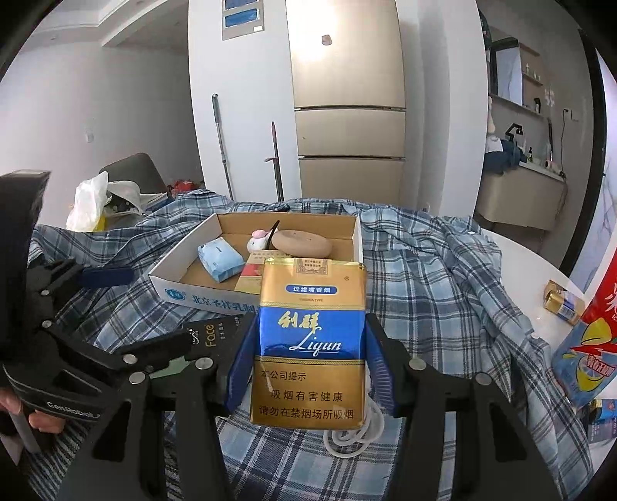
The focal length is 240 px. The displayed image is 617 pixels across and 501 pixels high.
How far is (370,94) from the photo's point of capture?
2.807 ft

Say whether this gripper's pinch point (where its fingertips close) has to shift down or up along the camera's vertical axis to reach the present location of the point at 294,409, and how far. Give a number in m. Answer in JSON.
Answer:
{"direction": "down", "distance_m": 0.030}

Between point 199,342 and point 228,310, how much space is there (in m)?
0.056

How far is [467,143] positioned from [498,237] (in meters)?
0.923

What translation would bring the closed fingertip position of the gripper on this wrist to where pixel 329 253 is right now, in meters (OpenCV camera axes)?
(0.027, -0.041, 0.182)

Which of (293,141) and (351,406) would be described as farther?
(293,141)

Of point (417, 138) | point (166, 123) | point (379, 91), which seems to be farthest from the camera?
point (166, 123)

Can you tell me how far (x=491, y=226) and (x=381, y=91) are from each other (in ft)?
4.736

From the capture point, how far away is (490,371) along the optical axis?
142 mm

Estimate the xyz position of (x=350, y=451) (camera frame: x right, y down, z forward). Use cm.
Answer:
(3.0, 13.7, 12.4)

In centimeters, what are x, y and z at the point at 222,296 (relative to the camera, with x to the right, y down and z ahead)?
(-8.4, 3.9, 22.1)

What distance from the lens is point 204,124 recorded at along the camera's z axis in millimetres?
1503

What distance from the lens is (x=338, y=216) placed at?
1.145ft

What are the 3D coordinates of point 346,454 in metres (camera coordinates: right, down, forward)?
(0.027, 0.137, 0.121)

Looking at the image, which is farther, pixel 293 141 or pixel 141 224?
pixel 293 141

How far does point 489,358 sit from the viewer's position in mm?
152

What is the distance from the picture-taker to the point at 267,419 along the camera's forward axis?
8.6cm

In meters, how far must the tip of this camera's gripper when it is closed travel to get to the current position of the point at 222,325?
0.112

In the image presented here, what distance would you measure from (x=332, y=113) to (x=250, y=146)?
0.839 m

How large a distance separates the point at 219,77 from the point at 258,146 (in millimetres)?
651

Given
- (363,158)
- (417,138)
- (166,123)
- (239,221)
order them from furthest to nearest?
(166,123) → (417,138) → (363,158) → (239,221)

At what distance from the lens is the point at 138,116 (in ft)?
6.366

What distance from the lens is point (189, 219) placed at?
1.428ft

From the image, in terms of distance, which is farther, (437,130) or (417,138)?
(417,138)

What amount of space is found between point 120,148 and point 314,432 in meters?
3.035

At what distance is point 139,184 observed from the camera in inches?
33.01

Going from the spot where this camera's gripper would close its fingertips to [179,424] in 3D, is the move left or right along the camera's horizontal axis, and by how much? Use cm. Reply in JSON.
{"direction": "left", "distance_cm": 3.6}
